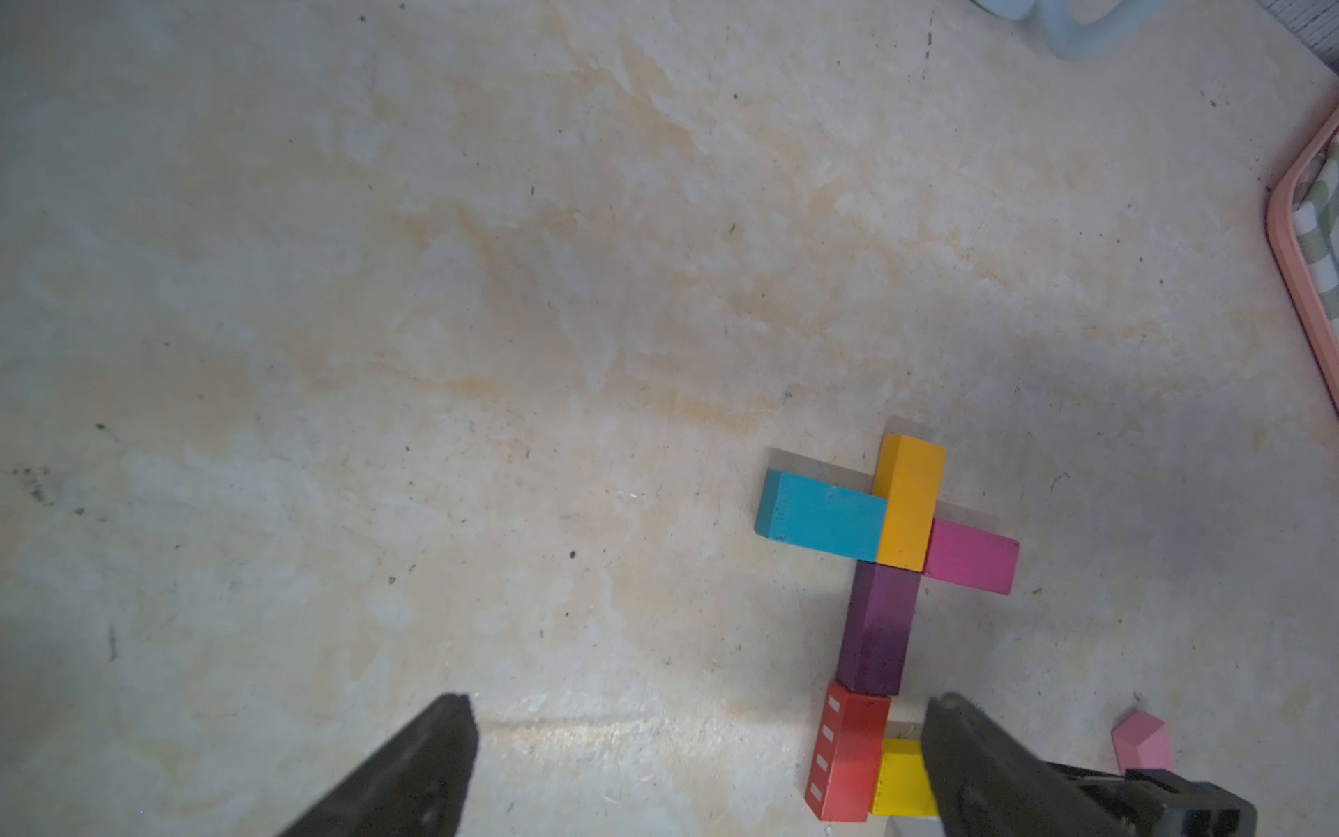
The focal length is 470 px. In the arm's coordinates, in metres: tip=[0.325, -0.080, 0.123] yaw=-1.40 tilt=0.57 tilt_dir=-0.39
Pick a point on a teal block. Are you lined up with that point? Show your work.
Teal block: at (830, 518)
Where the gripper would land: (599, 566)
Offset right in the image ≈ 0.103 m
Offset up in the image ≈ 0.017 m
Image right, in the arm's axes = (cos(yaw), sin(yaw)) = (cos(-1.40), sin(-1.40)) = (0.170, -0.985)
Image up, in the arm's axes = (-sin(yaw), cos(yaw)) = (0.985, 0.170)
Move = offset right * image right + offset up * image up = 0.103 * (0.170, -0.985) + 0.017 * (0.985, 0.170) = (0.034, -0.099) m
New position = tip + move = (0.325, -0.080) + (0.034, -0.099) = (0.359, -0.179) m
Distance to move = sqrt(0.034^2 + (-0.099)^2) = 0.105 m
Lined up (within 0.02 m)? 0.105 >= 0.02, so no
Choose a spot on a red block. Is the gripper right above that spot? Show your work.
Red block: at (848, 751)
Where the gripper would land: (599, 566)
Offset right in the image ≈ 0.115 m
Offset up in the image ≈ -0.088 m
Image right, in the arm's axes = (cos(yaw), sin(yaw)) = (cos(-1.40), sin(-1.40)) = (0.170, -0.985)
Image up, in the arm's axes = (-sin(yaw), cos(yaw)) = (0.985, 0.170)
Move = offset right * image right + offset up * image up = 0.115 * (0.170, -0.985) + (-0.088) * (0.985, 0.170) = (-0.067, -0.128) m
New position = tip + move = (0.325, -0.080) + (-0.067, -0.128) = (0.258, -0.208) m
Distance to move = sqrt((-0.067)^2 + (-0.128)^2) = 0.144 m
Lined up (within 0.02 m)? 0.144 >= 0.02, so no
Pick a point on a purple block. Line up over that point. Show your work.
Purple block: at (876, 637)
Where the gripper would land: (599, 566)
Offset right in the image ≈ 0.130 m
Offset up in the image ≈ -0.039 m
Image right, in the arm's axes = (cos(yaw), sin(yaw)) = (cos(-1.40), sin(-1.40)) = (0.170, -0.985)
Image up, in the arm's axes = (-sin(yaw), cos(yaw)) = (0.985, 0.170)
Move = offset right * image right + offset up * image up = 0.130 * (0.170, -0.985) + (-0.039) * (0.985, 0.170) = (-0.016, -0.135) m
New position = tip + move = (0.325, -0.080) + (-0.016, -0.135) = (0.309, -0.215) m
Distance to move = sqrt((-0.016)^2 + (-0.135)^2) = 0.136 m
Lined up already (within 0.02 m)? 0.136 >= 0.02, so no
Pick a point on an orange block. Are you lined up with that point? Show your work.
Orange block: at (909, 475)
Where the gripper would land: (599, 566)
Offset right in the image ≈ 0.148 m
Offset up in the image ≈ 0.034 m
Image right, in the arm's axes = (cos(yaw), sin(yaw)) = (cos(-1.40), sin(-1.40)) = (0.170, -0.985)
Image up, in the arm's axes = (-sin(yaw), cos(yaw)) = (0.985, 0.170)
Move = offset right * image right + offset up * image up = 0.148 * (0.170, -0.985) + 0.034 * (0.985, 0.170) = (0.059, -0.140) m
New position = tip + move = (0.325, -0.080) + (0.059, -0.140) = (0.384, -0.220) m
Distance to move = sqrt(0.059^2 + (-0.140)^2) = 0.152 m
Lined up (within 0.02 m)? 0.152 >= 0.02, so no
